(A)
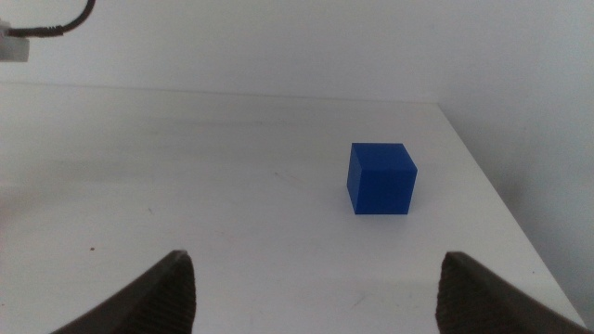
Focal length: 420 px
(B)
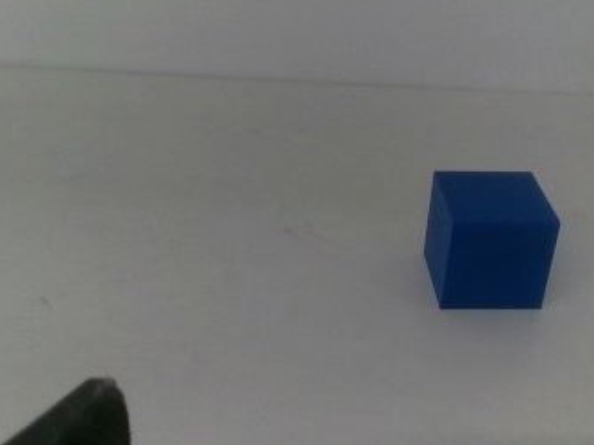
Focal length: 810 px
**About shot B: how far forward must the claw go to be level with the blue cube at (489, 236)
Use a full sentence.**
The approach depth from the fingertips to the blue cube at (489, 236) is about 253mm.

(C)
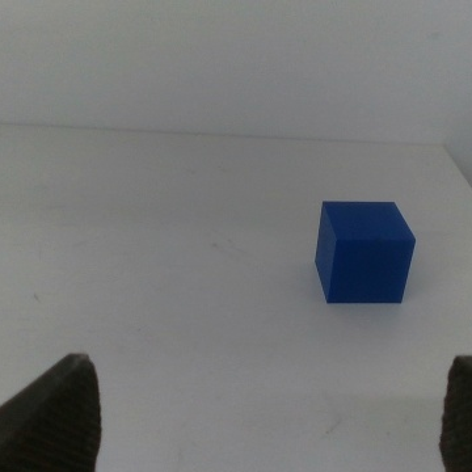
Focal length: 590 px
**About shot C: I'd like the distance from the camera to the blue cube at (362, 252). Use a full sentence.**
The camera sees the blue cube at (362, 252) at a depth of 381mm.

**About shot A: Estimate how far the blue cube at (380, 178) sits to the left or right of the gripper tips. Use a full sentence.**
Centering the tool tip on the blue cube at (380, 178) calls for a sideways translation of 69mm right.

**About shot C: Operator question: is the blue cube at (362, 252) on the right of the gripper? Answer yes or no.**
Yes.

